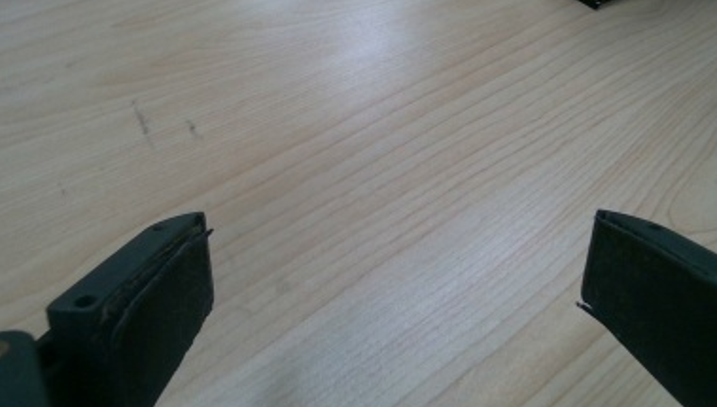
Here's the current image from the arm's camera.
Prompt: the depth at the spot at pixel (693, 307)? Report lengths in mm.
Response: 69 mm.

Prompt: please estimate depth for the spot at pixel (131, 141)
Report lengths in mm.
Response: 202 mm.

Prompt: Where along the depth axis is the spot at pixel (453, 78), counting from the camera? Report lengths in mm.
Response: 224 mm.

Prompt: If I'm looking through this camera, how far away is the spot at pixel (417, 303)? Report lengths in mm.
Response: 152 mm.

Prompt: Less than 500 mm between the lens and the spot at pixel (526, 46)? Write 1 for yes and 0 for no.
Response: 1

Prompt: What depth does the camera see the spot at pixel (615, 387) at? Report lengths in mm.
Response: 133 mm.

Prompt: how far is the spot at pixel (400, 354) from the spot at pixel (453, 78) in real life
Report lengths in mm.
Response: 151 mm.

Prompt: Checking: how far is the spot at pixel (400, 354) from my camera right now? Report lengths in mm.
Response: 141 mm.

